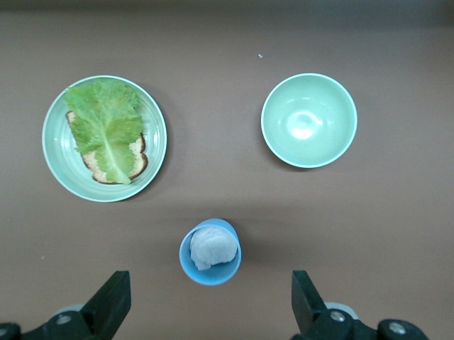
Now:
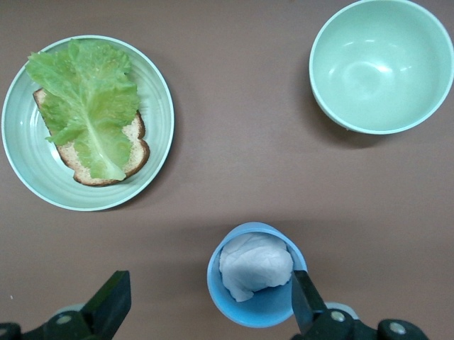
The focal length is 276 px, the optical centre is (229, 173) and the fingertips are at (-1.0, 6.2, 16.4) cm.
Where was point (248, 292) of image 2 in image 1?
[207, 265]
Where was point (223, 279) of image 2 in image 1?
[191, 255]
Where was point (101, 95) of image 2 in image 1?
[116, 121]
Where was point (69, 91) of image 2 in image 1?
[93, 116]
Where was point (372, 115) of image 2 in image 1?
[305, 151]
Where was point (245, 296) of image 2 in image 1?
[205, 267]
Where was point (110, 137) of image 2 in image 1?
[120, 152]
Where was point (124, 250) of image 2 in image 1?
[126, 230]
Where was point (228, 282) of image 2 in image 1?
[194, 257]
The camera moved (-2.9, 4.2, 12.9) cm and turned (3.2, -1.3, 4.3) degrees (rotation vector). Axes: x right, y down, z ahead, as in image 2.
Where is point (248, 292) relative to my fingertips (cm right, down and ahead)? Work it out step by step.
In image 1: (207, 265)
Lens distortion: small
Corrected for the turn = (207, 265) rotated by (-3.2, 1.3, -4.3) degrees = (221, 284)
Disparity in x = 221 − 248 = -27 px
Pixels from centre = 221 − 229 = -8 px
Depth = (focal length × move right − pixels from centre × move ahead) ÷ disparity = (276 × (-2.9) − (-8) × 12.9) ÷ (-27) = (-800.4 − (-103.2)) ÷ (-27) = -697.2 ÷ (-27) = 25.8 cm
Right of the camera ≈ 1.8 cm
Down from the camera ≈ 11.3 cm
From the fingertips = (right, down, depth) − fingertips = (1.8, 11.3, 25.8) − (-1.0, 6.2, 16.4) = (2.8, 5.1, 9.4) cm
Would closing now pinch that exact spot? no
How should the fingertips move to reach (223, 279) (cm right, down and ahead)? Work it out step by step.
In image 1: (191, 255)
Lens distortion: small
Corrected for the turn = (191, 255) rotated by (-3.2, 1.3, -4.3) degrees = (204, 274)
Disparity in x = 204 − 223 = -19 px
Pixels from centre = 204 − 229 = -25 px
Depth = (focal length × move right − pixels from centre × move ahead) ÷ disparity = (276 × (-2.9) − (-25) × 12.9) ÷ (-19) = (-800.4 − (-322.5)) ÷ (-19) = -477.9 ÷ (-19) = 25.2 cm
Right of the camera = (x − centre x) × depth ÷ focal length = (223 − 229) × 25.2 ÷ 276 = -0.5 cm
Down from the camera = (y − centre y) × depth ÷ focal length = (279 − 173) × 25.2 ÷ 276 = 9.7 cm
From the fingertips = (right, down, depth) − fingertips = (-0.5, 9.7, 25.2) − (-1.0, 6.2, 16.4) = (0.5, 3.5, 8.8) cm
Would closing now pinch that exact spot? no
